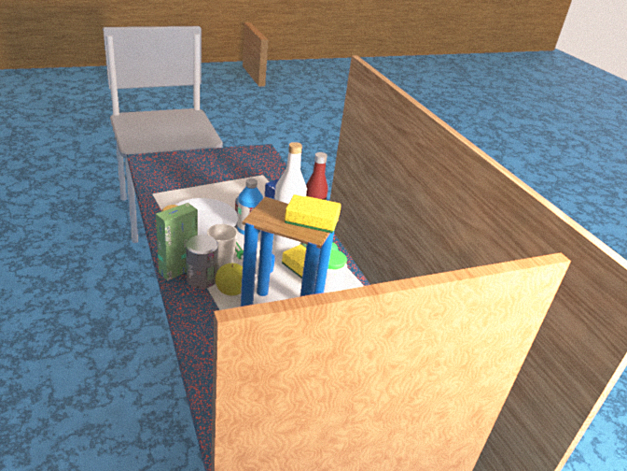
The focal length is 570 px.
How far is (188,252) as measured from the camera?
4.192ft

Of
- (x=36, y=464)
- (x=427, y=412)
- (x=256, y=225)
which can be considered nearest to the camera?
(x=427, y=412)

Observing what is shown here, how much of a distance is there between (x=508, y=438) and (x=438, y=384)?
653 millimetres

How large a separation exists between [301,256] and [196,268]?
0.895 ft

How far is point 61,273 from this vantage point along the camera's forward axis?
2334mm

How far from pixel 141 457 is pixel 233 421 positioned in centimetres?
110.8

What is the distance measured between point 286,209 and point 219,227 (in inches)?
12.75

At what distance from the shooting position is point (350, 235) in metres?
2.13

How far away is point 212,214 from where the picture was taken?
1586 mm

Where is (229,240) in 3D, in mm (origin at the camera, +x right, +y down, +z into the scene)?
(-198, 12, 1334)

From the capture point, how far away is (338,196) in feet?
7.18

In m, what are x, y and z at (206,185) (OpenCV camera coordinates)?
(-0.327, -0.153, 1.720)

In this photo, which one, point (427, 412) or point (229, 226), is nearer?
point (427, 412)

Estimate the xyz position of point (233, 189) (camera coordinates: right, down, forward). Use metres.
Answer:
(-0.244, -0.141, 1.720)

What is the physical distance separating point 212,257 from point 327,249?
27.7 centimetres

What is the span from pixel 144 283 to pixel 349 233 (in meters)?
0.90

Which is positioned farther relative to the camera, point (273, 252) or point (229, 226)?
point (273, 252)

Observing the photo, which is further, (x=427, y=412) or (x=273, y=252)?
(x=273, y=252)

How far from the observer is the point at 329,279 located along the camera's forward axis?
4.316ft

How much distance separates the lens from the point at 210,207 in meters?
1.60

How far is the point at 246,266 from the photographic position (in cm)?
117.9

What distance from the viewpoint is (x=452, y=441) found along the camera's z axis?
102.9 centimetres

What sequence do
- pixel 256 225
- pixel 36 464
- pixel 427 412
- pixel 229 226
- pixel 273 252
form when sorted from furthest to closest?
pixel 36 464, pixel 273 252, pixel 229 226, pixel 256 225, pixel 427 412
